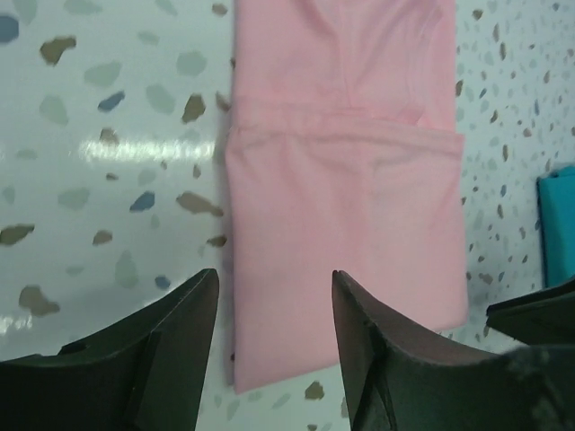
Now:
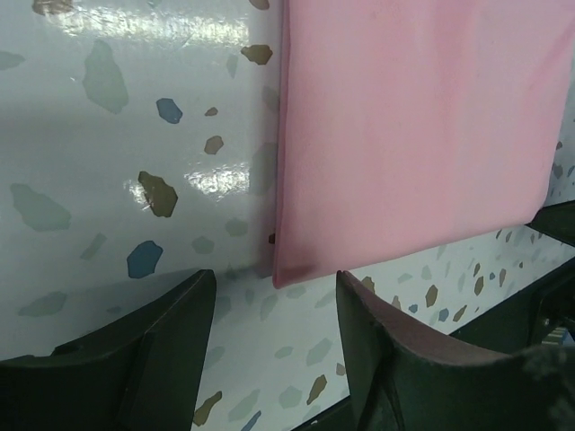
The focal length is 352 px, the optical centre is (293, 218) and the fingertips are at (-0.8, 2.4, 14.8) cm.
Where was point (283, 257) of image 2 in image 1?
[241, 368]
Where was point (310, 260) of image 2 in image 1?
[260, 372]
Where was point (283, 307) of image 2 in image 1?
[246, 409]
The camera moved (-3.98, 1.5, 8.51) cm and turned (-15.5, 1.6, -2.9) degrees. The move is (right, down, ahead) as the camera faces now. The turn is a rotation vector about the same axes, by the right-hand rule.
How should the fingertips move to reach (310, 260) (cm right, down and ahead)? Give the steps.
In image 1: (260, 372)
Lens distortion: small
Corrected for the turn = (260, 372) rotated by (15.5, -1.6, 2.9) degrees = (248, 267)
Parallax in x = 248 − 310 = -62 px
Pixels from centre = 248 − 293 = -45 px
Depth = (focal length × move right − pixels from centre × move ahead) / parallax = (352 × (-3.98) − (-45) × 8.51) / (-62) = (-1400.96 − (-382.95)) / (-62) = -1018.01 / (-62) = 16.4 cm
Right of the camera = (x − centre x) × depth / focal length = (310 − 293) × 16.4 / 352 = 0.8 cm
Down from the camera = (y − centre y) × depth / focal length = (260 − 218) × 16.4 / 352 = 2.0 cm
From the fingertips = (right, down, depth) − fingertips = (0.8, 2.0, 16.4) − (-0.8, 2.4, 14.8) = (1.6, -0.4, 1.6) cm
Would closing now pinch that exact spot? maybe
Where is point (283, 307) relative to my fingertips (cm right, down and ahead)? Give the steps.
In image 1: (246, 409)
Lens distortion: small
Corrected for the turn = (246, 409) rotated by (15.5, -1.6, 2.9) degrees = (235, 297)
Parallax in x = 235 − 283 = -48 px
Pixels from centre = 235 − 293 = -58 px
Depth = (focal length × move right − pixels from centre × move ahead) / parallax = (352 × (-3.98) − (-58) × 8.51) / (-48) = (-1400.96 − (-493.58)) / (-48) = -907.38 / (-48) = 18.9 cm
Right of the camera = (x − centre x) × depth / focal length = (283 − 293) × 18.9 / 352 = -0.5 cm
Down from the camera = (y − centre y) × depth / focal length = (307 − 218) × 18.9 / 352 = 4.8 cm
From the fingertips = (right, down, depth) − fingertips = (-0.5, 4.8, 18.9) − (-0.8, 2.4, 14.8) = (0.3, 2.4, 4.1) cm
Would closing now pinch that exact spot? no
